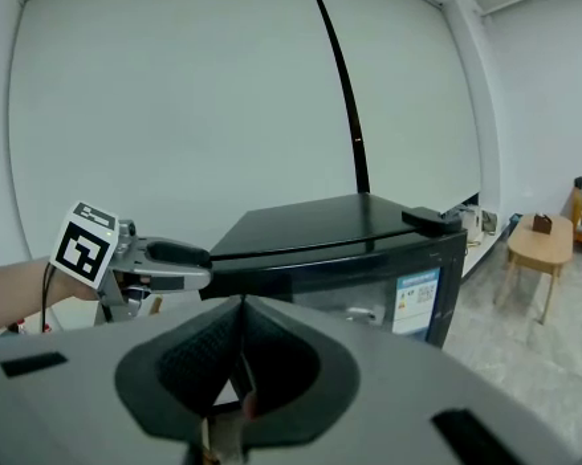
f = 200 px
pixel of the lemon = No lemon in view.
the spot at (231,119) depth from viewpoint = 745 mm.
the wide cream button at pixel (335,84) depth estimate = Not in frame.
